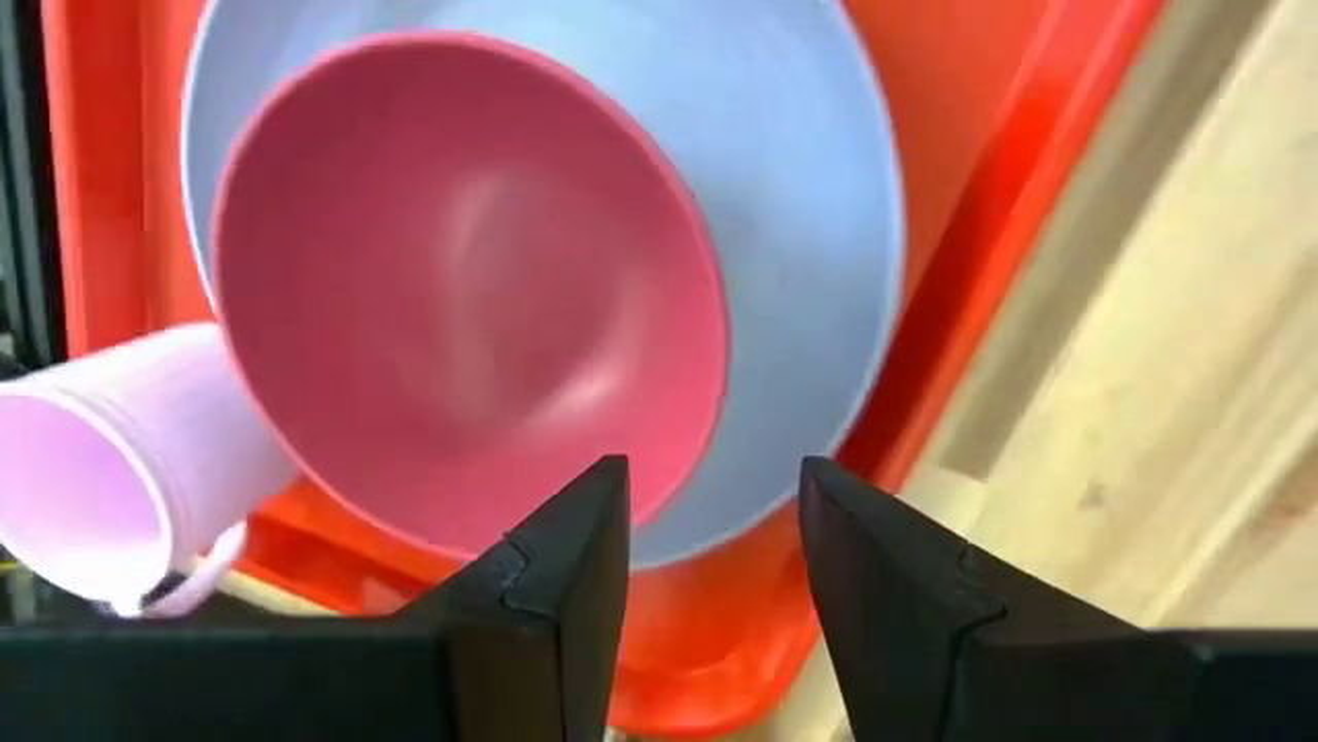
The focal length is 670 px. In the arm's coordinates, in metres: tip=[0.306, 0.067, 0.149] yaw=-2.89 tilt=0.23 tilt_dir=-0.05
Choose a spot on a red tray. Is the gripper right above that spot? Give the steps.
Red tray: pixel (999, 71)
Spot straight below the gripper: (779, 321)
Error right in the picture ≈ 0.066 m
Error up in the picture ≈ 0.084 m
Picture right, in the arm's axes = (cos(yaw), sin(yaw)) = (cos(-2.89), sin(-2.89)) = (-0.969, -0.249)
Picture up, in the arm's axes = (-sin(yaw), cos(yaw)) = (0.249, -0.969)
Move = error right * picture right + error up * picture up = 0.066 * (-0.969, -0.249) + 0.084 * (0.249, -0.969) = (-0.043, -0.098) m
New position = tip + move = (0.306, 0.067) + (-0.043, -0.098) = (0.263, -0.031) m
Length of the move = sqrt((-0.043)^2 + (-0.098)^2) = 0.107 m
Lined up (within 0.02 m)? 0.107 >= 0.02, so no
